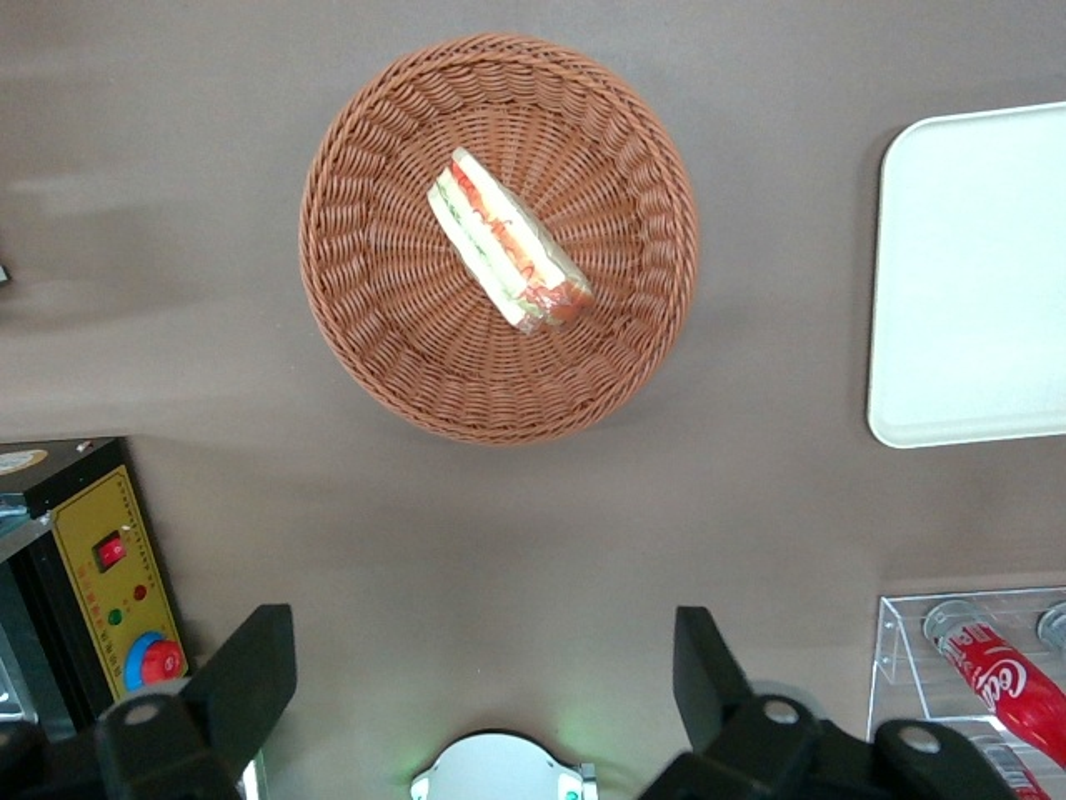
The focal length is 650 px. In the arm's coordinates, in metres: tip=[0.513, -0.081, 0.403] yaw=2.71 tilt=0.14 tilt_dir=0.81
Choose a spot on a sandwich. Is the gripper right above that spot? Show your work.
Sandwich: at (508, 250)
Where the gripper would land: (540, 334)
Offset right in the picture ≈ -0.016 m
Offset up in the picture ≈ 0.073 m
Picture right, in the arm's axes = (cos(yaw), sin(yaw)) = (cos(2.71), sin(2.71)) = (-0.908, 0.418)
Picture up, in the arm's axes = (-sin(yaw), cos(yaw)) = (-0.418, -0.908)
Move = offset right × picture right + offset up × picture up = -0.016 × (-0.908, 0.418) + 0.073 × (-0.418, -0.908) = (-0.016, -0.073) m
Goal = tip + move = (0.513, -0.081) + (-0.016, -0.073) = (0.497, -0.154) m
Distance to move = √((-0.016)² + (-0.073)²) = 0.075 m
Lined up (within 0.02 m)? 0.075 ≥ 0.02, so no
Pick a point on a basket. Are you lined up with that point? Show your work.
Basket: at (563, 134)
Where the gripper would land: (540, 334)
Offset right in the picture ≈ 0.020 m
Offset up in the picture ≈ 0.152 m
Picture right, in the arm's axes = (cos(yaw), sin(yaw)) = (cos(2.71), sin(2.71)) = (-0.908, 0.418)
Picture up, in the arm's axes = (-sin(yaw), cos(yaw)) = (-0.418, -0.908)
Move = offset right × picture right + offset up × picture up = 0.020 × (-0.908, 0.418) + 0.152 × (-0.418, -0.908) = (-0.082, -0.130) m
Goal = tip + move = (0.513, -0.081) + (-0.082, -0.130) = (0.431, -0.211) m
Distance to move = √((-0.082)² + (-0.130)²) = 0.154 m
Lined up (within 0.02 m)? 0.154 ≥ 0.02, so no
